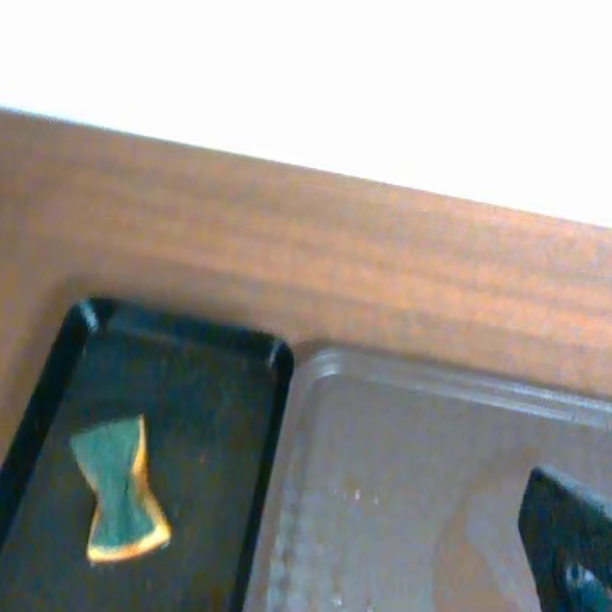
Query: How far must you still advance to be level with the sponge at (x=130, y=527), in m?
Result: The sponge at (x=130, y=527) is 0.202 metres ahead.
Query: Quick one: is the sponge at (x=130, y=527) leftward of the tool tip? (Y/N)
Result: Y
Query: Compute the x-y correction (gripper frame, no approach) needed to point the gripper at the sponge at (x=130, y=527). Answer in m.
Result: It's 0.086 metres left and 0.230 metres down.
